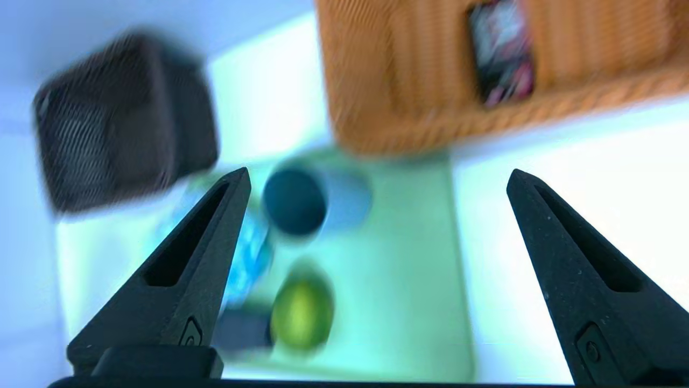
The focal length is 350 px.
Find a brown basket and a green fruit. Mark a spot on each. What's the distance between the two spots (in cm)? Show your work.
Brown basket: pixel (611, 43), depth ≈ 27.6 cm
Green fruit: pixel (302, 307), depth ≈ 36.0 cm
Difference across the image ≈ 34.9 cm
Depth difference = 36.0 − 27.6 = 8.4 cm
Straight-line distance = √(difference across the image² + depth difference²) = √(34.9² + 8.4²) = 35.9 cm
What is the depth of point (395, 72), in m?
0.355
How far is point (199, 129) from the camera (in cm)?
45.1
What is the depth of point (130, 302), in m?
0.068
